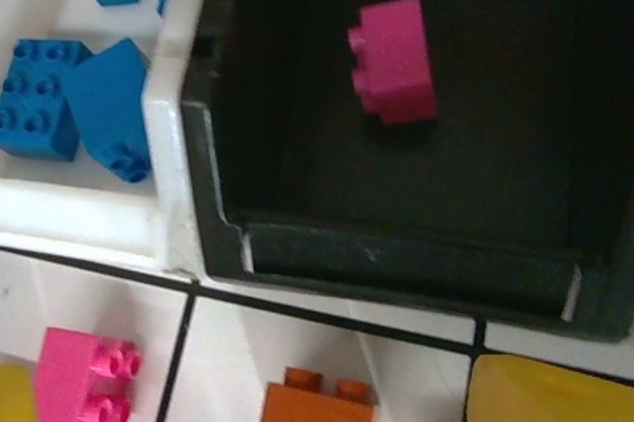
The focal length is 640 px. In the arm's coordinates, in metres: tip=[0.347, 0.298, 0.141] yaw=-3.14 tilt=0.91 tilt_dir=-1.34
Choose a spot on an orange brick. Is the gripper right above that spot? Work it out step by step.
Orange brick: pixel (318, 421)
Where the gripper would land: (344, 414)
Offset right in the image ≈ -0.007 m
Offset up in the image ≈ -0.001 m
Image right, in the arm's axes = (cos(yaw), sin(yaw)) = (cos(-3.14), sin(-3.14)) = (-1.000, -0.002)
Image up, in the arm's axes = (-sin(yaw), cos(yaw)) = (0.002, -1.000)
Move = offset right × image right + offset up × image up = -0.007 × (-1.000, -0.002) + (-0.001) × (0.002, -1.000) = (0.007, 0.001) m
Target = tip + move = (0.347, 0.298) + (0.007, 0.001) = (0.354, 0.299) m
Length of the move = √(0.007² + 0.001²) = 0.007 m
Lined up (within 0.02 m)? 0.007 < 0.02, so yes
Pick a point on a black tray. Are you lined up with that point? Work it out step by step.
Black tray: pixel (395, 259)
Where the gripper would land: (344, 414)
Offset right in the image ≈ 0.019 m
Offset up in the image ≈ 0.041 m
Image right, in the arm's axes = (cos(yaw), sin(yaw)) = (cos(-3.14), sin(-3.14)) = (-1.000, -0.002)
Image up, in the arm's axes = (-sin(yaw), cos(yaw)) = (0.002, -1.000)
Move = offset right × image right + offset up × image up = 0.019 × (-1.000, -0.002) + 0.041 × (0.002, -1.000) = (-0.019, -0.041) m
Target = tip + move = (0.347, 0.298) + (-0.019, -0.041) = (0.328, 0.257) m
Length of the move = √((-0.019)² + (-0.041)²) = 0.045 m
Lined up (within 0.02 m)? 0.045 ≥ 0.02, so no
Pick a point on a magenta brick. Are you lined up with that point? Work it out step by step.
Magenta brick: pixel (395, 61)
Where the gripper would land: (344, 414)
Offset right in the image ≈ 0.026 m
Offset up in the image ≈ 0.106 m
Image right, in the arm's axes = (cos(yaw), sin(yaw)) = (cos(-3.14), sin(-3.14)) = (-1.000, -0.002)
Image up, in the arm's axes = (-sin(yaw), cos(yaw)) = (0.002, -1.000)
Move = offset right × image right + offset up × image up = 0.026 × (-1.000, -0.002) + 0.106 × (0.002, -1.000) = (-0.026, -0.106) m
Target = tip + move = (0.347, 0.298) + (-0.026, -0.106) = (0.321, 0.192) m
Length of the move = √((-0.026)² + (-0.106)²) = 0.109 m
Lined up (within 0.02 m)? 0.109 ≥ 0.02, so no
